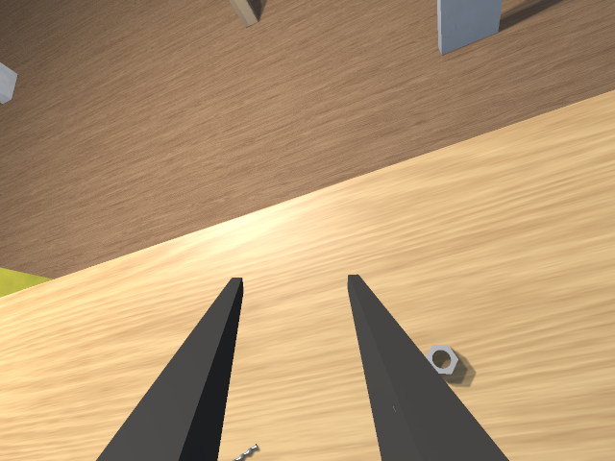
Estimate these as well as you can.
Operator: Can you tell how far the point at column 367, row 443 is from the camera?
Robot: Approximately 0.257 m.
Operator: How far does the nut located at column 447, row 350 lie from the point of view of this shot?
Robot: Approximately 0.250 m.
Operator: I want to know how far the point at column 346, row 134 is from the camera.
Robot: Approximately 1.409 m.
Operator: From the camera, how far is the point at column 472, row 52?
Robot: Approximately 1.334 m.
Operator: Does the point at column 18, row 234 sit beyond the 3.3 m mark from the camera? True or false?
Robot: False.
Operator: Judging from the image, how far is the nut located at column 447, row 350 from the point at column 338, row 157?
Robot: Approximately 1.194 m.
